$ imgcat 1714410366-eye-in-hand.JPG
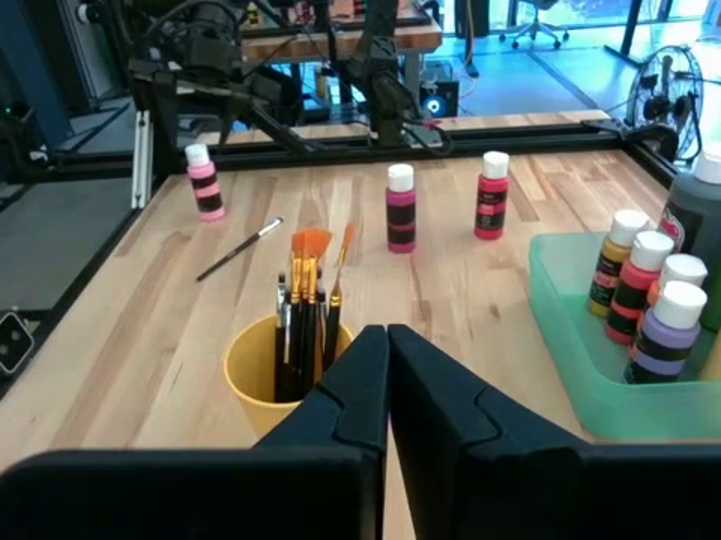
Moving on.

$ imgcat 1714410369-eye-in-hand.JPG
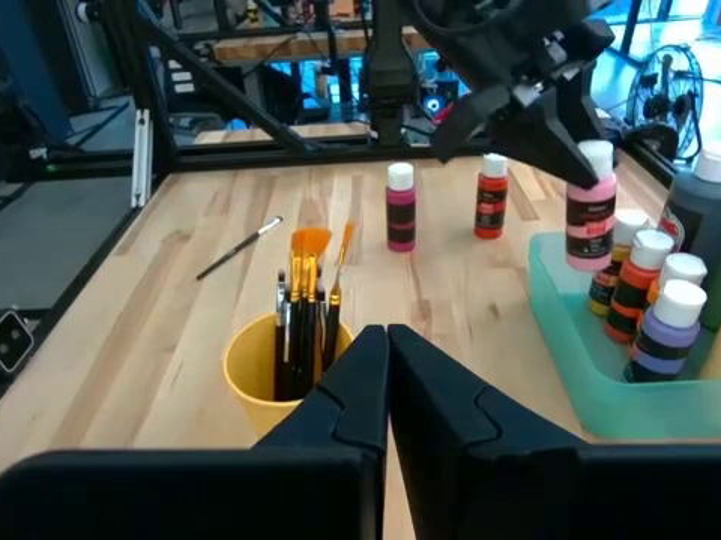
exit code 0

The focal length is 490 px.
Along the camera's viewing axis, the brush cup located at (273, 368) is 33.8 centimeters out.
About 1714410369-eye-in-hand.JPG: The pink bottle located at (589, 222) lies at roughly 36.1 centimeters from the camera.
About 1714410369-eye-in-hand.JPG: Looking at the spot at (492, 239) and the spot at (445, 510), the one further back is the spot at (492, 239).
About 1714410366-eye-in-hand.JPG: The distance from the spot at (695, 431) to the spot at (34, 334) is 57.5 centimeters.
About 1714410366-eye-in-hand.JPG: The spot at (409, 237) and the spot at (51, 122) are 364.6 centimeters apart.
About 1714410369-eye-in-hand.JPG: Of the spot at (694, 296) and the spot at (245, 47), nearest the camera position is the spot at (694, 296).
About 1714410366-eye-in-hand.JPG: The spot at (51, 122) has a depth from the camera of 328.7 centimeters.
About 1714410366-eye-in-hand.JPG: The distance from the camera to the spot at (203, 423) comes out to 38.4 centimeters.
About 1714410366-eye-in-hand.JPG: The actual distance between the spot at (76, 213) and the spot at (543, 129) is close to 245.5 centimeters.
